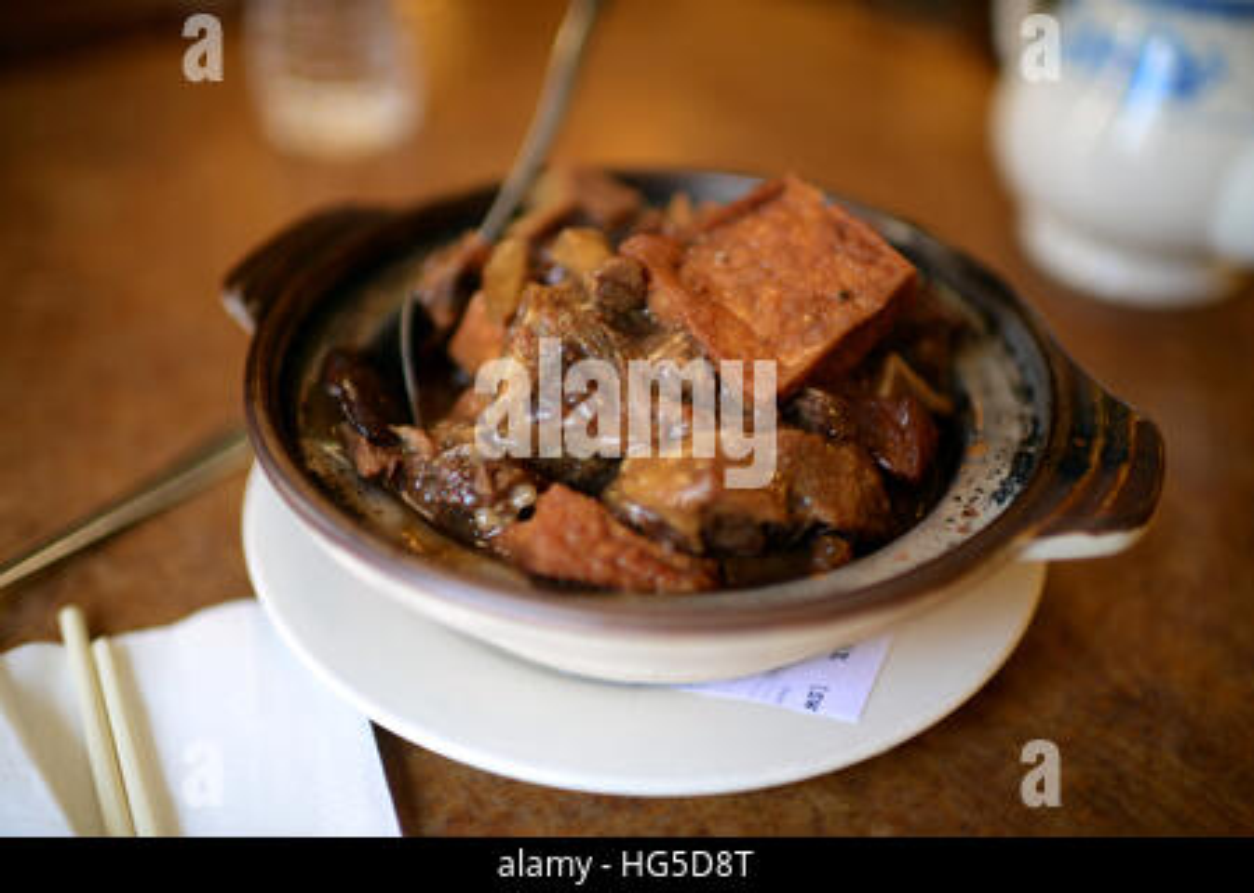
Q1. What distance is the glazed pot rim from the camera at, in cm?
A1. 38.1 centimetres

Q2. Any idea how wide the wooden chopstick at x=96, y=726 is, in cm?
A2. 0.7 centimetres

Q3. For a 3 centimetres opening, is the fried tofu cube at x=777, y=283 narrow enough? (Y/N)
A3. N

